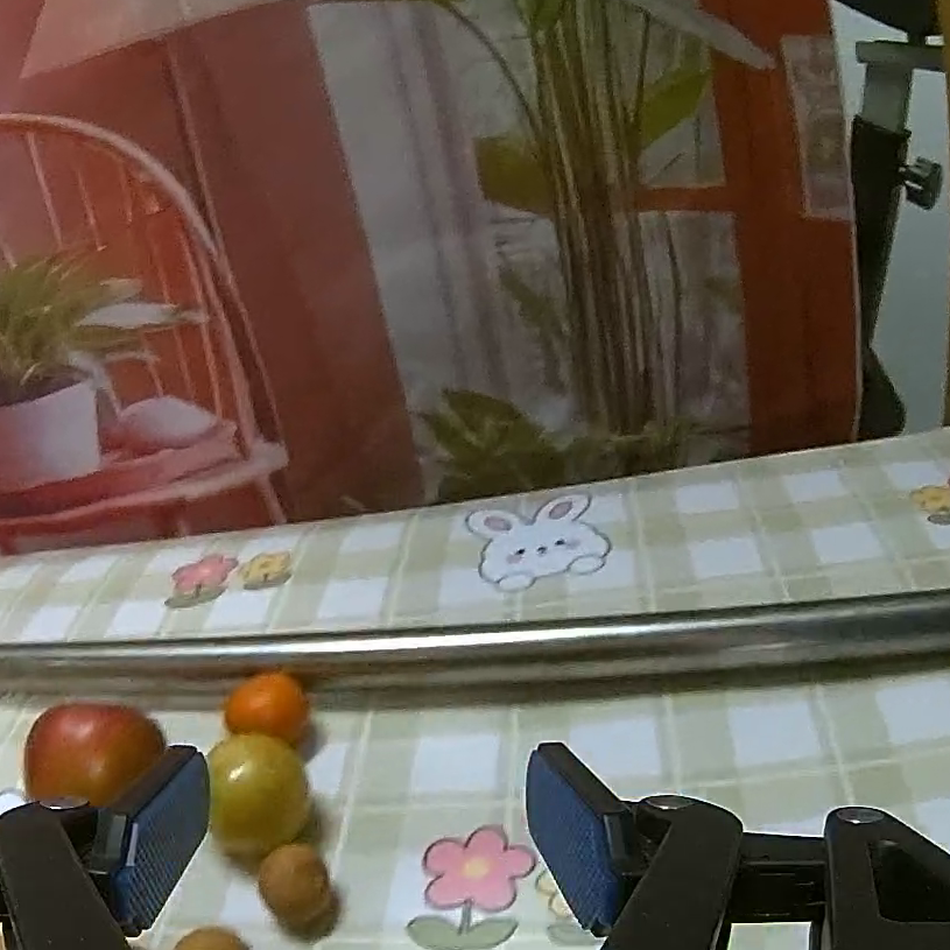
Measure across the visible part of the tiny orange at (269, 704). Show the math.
Real size ≈ 3.6 cm
Endpoints: (228, 696), (309, 713)
Size in the image = sqrt((309 - 228)^2 + (713 - 696)^2) = 83 px
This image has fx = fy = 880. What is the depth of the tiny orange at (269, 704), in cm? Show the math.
Depth = focal length * real size / size in the image = 880 * 3.6 / 83 = 38.2 cm
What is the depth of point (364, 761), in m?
0.366
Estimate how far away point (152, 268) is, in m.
0.651
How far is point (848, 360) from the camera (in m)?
0.630
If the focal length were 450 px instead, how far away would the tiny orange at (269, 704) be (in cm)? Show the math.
Depth = focal length * real size / size in the image = 450 * 3.6 / 83 = 19.5 cm
